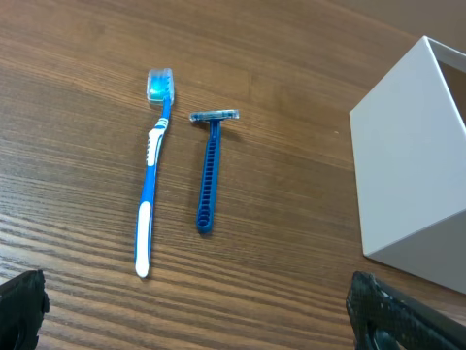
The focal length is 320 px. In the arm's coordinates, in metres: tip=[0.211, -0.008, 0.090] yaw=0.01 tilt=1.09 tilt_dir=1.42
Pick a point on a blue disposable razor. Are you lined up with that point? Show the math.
Blue disposable razor: pixel (208, 170)
Going straight down, the gripper lands at: (142, 337)
Gap right in the image ~ 0.038 m
Gap up in the image ~ 0.121 m
Image right, in the arm's axes = (cos(yaw), sin(yaw)) = (cos(0.01), sin(0.01)) = (1.000, 0.010)
Image up, in the arm's axes = (-sin(yaw), cos(yaw)) = (-0.010, 1.000)
Move = gap right * image right + gap up * image up = 0.038 * (1.000, 0.010) + 0.121 * (-0.010, 1.000) = (0.037, 0.121) m
Goal = tip + move = (0.211, -0.008) + (0.037, 0.121) = (0.248, 0.113) m
Length of the move = sqrt(0.037**2 + 0.121**2) = 0.127 m
Lined up (within 0.02 m)? 0.127 >= 0.02, so no
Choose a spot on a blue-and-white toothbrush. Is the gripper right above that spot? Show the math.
Blue-and-white toothbrush: pixel (147, 185)
Going straight down, the gripper lands at: (142, 337)
Gap right in the image ~ -0.008 m
Gap up in the image ~ 0.096 m
Image right, in the arm's axes = (cos(yaw), sin(yaw)) = (cos(0.01), sin(0.01)) = (1.000, 0.010)
Image up, in the arm's axes = (-sin(yaw), cos(yaw)) = (-0.010, 1.000)
Move = gap right * image right + gap up * image up = -0.008 * (1.000, 0.010) + 0.096 * (-0.010, 1.000) = (-0.009, 0.096) m
Goal = tip + move = (0.211, -0.008) + (-0.009, 0.096) = (0.202, 0.088) m
Length of the move = sqrt((-0.009)**2 + 0.096**2) = 0.096 m
Lined up (within 0.02 m)? 0.096 >= 0.02, so no
